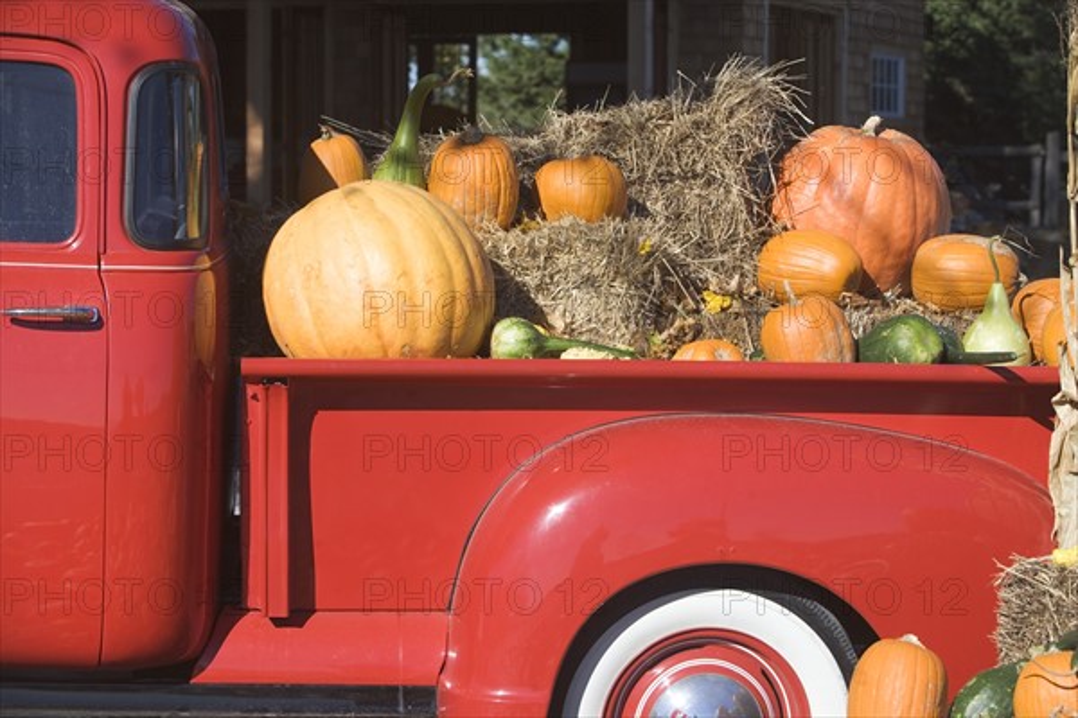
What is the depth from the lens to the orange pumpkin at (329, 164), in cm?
492.6
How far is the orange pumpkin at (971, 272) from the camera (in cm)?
481.2
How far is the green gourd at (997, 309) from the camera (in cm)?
428.1
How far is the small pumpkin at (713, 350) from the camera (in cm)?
422.7
